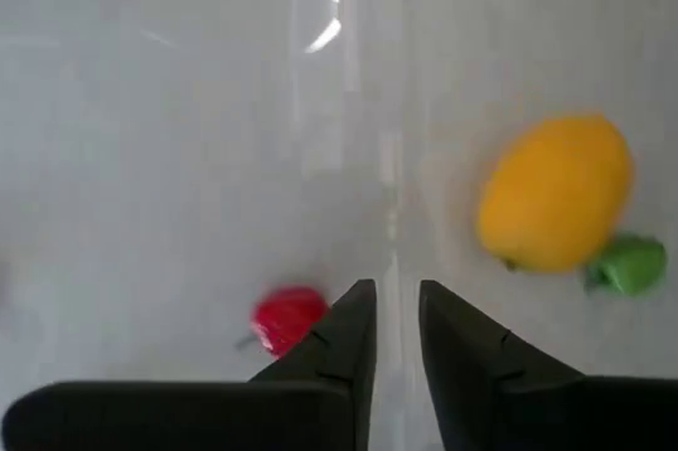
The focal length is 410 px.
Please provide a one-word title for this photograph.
Produce
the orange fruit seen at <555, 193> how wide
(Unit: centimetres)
5.5
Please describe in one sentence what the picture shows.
A black two-fingered gripper is positioned above a pale, glossy surface on which lie a yellow-orange fruit-like object, a small green object and a small red object with a stem.
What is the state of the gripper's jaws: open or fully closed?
Slightly open
